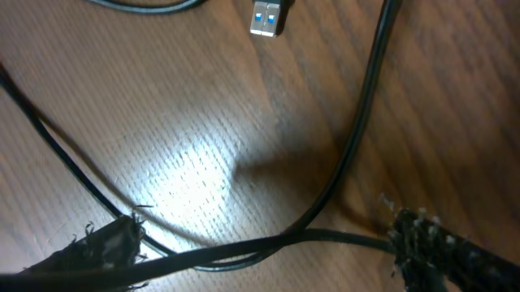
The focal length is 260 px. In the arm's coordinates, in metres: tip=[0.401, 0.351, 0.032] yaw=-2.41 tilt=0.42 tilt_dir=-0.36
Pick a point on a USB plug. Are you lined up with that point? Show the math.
USB plug: at (266, 27)
Going straight down, the gripper lands at: (273, 209)
Gap right in the picture: about -0.003 m
Gap up in the picture: about 0.087 m
Picture right, in the arm's axes = (cos(yaw), sin(yaw)) = (cos(-2.41), sin(-2.41)) = (-0.744, -0.668)
Picture up, in the arm's axes = (-sin(yaw), cos(yaw)) = (0.668, -0.744)
Move = gap right * picture right + gap up * picture up = -0.003 * (-0.744, -0.668) + 0.087 * (0.668, -0.744) = (0.060, -0.063) m
Target = tip + move = (0.401, 0.351) + (0.060, -0.063) = (0.461, 0.288) m
Length of the move = sqrt(0.060^2 + (-0.063)^2) = 0.087 m
Lined up (within 0.02 m)? 0.087 >= 0.02, so no
